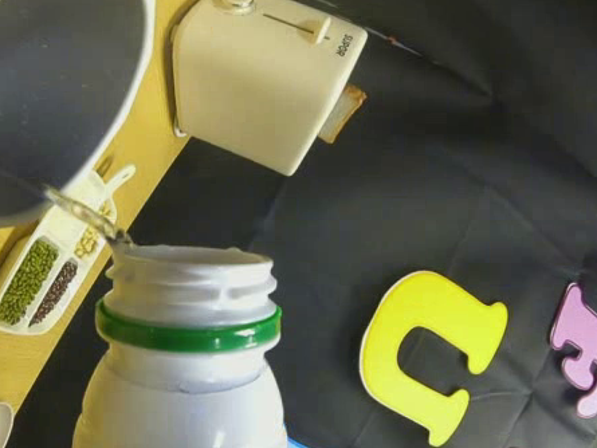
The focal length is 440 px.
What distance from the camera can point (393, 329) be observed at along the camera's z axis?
2.681ft

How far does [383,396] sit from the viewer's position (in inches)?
30.44

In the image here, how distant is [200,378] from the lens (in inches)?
3.09

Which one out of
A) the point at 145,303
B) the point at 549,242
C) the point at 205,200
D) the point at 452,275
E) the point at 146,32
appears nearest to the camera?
the point at 145,303

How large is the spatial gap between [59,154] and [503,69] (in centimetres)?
114.3

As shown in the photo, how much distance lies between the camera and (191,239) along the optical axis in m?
0.742

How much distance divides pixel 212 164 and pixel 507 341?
774mm

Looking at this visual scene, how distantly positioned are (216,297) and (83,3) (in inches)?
3.82

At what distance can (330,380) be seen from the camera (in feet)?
2.457

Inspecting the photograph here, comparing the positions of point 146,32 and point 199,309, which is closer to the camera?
point 199,309

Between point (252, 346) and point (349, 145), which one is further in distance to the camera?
point (349, 145)

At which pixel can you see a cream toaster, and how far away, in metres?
[264, 74], 0.395 metres

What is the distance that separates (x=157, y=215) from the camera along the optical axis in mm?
737

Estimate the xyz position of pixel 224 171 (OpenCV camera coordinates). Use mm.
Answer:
(-130, -113, 800)

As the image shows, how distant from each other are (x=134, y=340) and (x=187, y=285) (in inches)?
0.64

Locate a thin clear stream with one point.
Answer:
(87, 212)

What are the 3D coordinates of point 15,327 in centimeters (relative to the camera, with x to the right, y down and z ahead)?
(-24.8, 9.9, 32.0)

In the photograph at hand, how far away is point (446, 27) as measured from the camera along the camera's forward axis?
3.062 feet

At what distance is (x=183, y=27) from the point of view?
0.371 meters
